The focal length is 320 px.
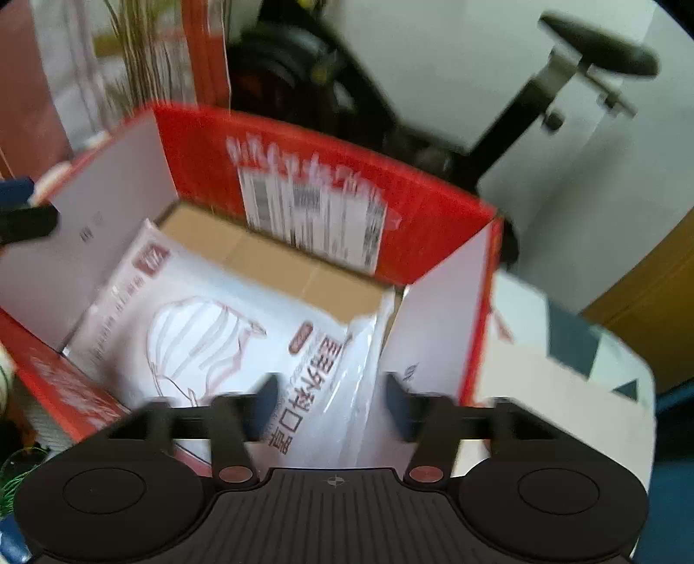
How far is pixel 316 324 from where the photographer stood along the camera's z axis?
0.845 ft

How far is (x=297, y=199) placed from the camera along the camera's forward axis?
255 millimetres

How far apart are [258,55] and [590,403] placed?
92.7 centimetres

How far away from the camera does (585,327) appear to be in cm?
32.9

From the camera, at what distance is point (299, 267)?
0.995 feet

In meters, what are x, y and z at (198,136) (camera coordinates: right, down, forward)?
(-0.116, -0.146, 0.238)

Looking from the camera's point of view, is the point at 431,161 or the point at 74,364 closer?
the point at 74,364

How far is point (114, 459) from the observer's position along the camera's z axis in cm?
5.2

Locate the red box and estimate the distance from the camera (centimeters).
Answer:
(330, 173), 22.3 centimeters

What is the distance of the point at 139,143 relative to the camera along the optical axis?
232 millimetres

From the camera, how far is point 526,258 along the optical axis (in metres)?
0.892

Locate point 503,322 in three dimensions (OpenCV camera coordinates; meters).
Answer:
(0.184, 0.020, 0.313)

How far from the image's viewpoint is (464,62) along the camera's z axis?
65.1 centimetres

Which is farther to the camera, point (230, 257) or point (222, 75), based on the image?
point (222, 75)

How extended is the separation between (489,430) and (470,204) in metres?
0.166

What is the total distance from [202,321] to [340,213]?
0.136m

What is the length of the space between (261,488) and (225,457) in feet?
0.043
